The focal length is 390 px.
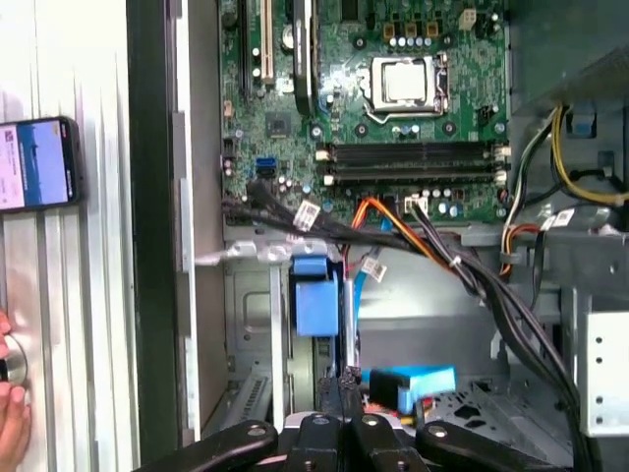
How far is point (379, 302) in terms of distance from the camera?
0.35 meters

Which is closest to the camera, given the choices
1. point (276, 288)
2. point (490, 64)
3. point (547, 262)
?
point (276, 288)

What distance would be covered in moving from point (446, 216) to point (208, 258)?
214 millimetres

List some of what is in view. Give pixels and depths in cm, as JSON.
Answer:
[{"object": "phone", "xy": [40, 162], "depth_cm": 34.1}]

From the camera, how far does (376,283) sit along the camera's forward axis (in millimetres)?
353

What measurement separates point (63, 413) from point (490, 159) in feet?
1.47

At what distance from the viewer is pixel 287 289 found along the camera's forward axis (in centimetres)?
20.4

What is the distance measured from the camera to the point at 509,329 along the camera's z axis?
0.24m

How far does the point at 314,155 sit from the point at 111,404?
0.29m

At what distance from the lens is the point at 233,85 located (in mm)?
333

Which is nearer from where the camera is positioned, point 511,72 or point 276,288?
point 276,288

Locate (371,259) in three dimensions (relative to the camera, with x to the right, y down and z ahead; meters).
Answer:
(0.044, 0.013, 0.298)

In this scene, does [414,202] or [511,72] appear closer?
[414,202]

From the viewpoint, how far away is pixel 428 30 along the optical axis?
0.33 m

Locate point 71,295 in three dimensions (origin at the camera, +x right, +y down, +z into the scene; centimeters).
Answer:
(-22.4, 5.0, 35.8)

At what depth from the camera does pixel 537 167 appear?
0.34m

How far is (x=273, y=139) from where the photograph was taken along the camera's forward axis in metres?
0.33

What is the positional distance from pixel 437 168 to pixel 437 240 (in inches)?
2.87
